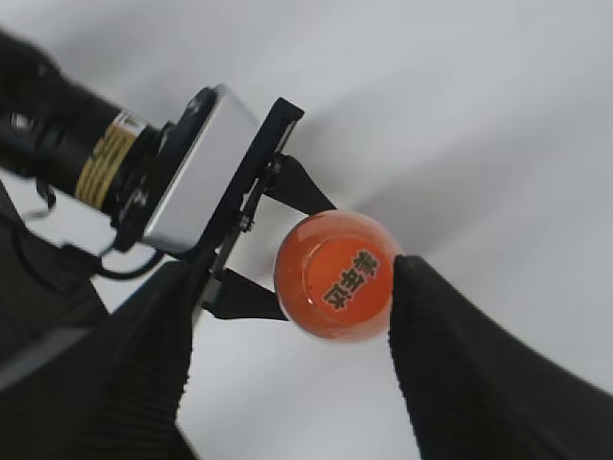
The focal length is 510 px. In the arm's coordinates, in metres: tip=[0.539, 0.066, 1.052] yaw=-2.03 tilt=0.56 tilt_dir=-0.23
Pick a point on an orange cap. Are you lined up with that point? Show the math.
Orange cap: at (333, 271)
Going straight down, the gripper lands at: (313, 282)
Offset right in the picture ≈ 0.006 m
Offset up in the picture ≈ 0.003 m
Picture right, in the arm's axes = (cos(yaw), sin(yaw)) = (cos(-2.03), sin(-2.03)) = (-0.443, -0.896)
Picture up, in the arm's axes = (-sin(yaw), cos(yaw)) = (0.896, -0.443)
Move = offset right × picture right + offset up × picture up = 0.006 × (-0.443, -0.896) + 0.003 × (0.896, -0.443) = (0.000, -0.007) m
Target = tip + move = (0.539, 0.066) + (0.000, -0.007) = (0.539, 0.059) m
Length of the move = √(0.000² + (-0.007)²) = 0.007 m
Lined up (within 0.02 m)? 0.007 < 0.02, so yes
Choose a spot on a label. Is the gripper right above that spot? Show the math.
Label: at (111, 151)
Going straight down, the gripper lands at: (313, 282)
Offset right in the picture ≈ -0.116 m
Offset up in the picture ≈ 0.063 m
Picture right, in the arm's axes = (cos(yaw), sin(yaw)) = (cos(-2.03), sin(-2.03)) = (-0.443, -0.896)
Picture up, in the arm's axes = (-sin(yaw), cos(yaw)) = (0.896, -0.443)
Move = offset right × picture right + offset up × picture up = -0.116 × (-0.443, -0.896) + 0.063 × (0.896, -0.443) = (0.108, 0.076) m
Target = tip + move = (0.539, 0.066) + (0.108, 0.076) = (0.647, 0.142) m
Length of the move = √(0.108² + 0.076²) = 0.132 m
Lined up (within 0.02 m)? 0.132 ≥ 0.02, so no
